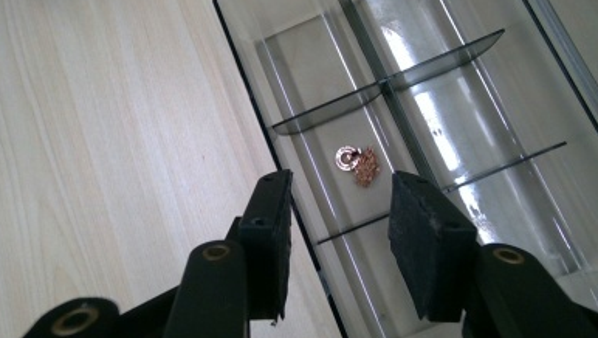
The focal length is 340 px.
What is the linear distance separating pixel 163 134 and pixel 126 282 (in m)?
0.086

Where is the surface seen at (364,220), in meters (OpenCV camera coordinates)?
(0.035, 0.027, 0.175)

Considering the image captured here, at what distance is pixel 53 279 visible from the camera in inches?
7.58

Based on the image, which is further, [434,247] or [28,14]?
[28,14]

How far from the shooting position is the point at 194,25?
0.666 ft

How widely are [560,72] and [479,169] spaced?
6.6cm

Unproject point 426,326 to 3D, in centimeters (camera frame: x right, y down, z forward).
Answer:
(6.4, 7.8, 16.4)

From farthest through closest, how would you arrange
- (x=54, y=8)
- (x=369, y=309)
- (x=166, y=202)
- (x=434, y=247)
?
1. (x=54, y=8)
2. (x=166, y=202)
3. (x=369, y=309)
4. (x=434, y=247)

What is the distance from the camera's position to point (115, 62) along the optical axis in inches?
8.13

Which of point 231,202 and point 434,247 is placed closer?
point 434,247

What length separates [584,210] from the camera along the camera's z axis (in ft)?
0.527

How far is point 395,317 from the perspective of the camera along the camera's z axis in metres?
0.166

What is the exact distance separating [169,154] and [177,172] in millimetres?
12

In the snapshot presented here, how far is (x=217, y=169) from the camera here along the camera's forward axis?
18.9 cm

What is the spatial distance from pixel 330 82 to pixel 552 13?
12.1 cm

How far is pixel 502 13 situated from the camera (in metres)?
0.177

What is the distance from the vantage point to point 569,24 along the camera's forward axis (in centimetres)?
17.2

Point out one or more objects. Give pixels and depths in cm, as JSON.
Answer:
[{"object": "small coppery earring", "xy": [357, 163], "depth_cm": 17.8}]
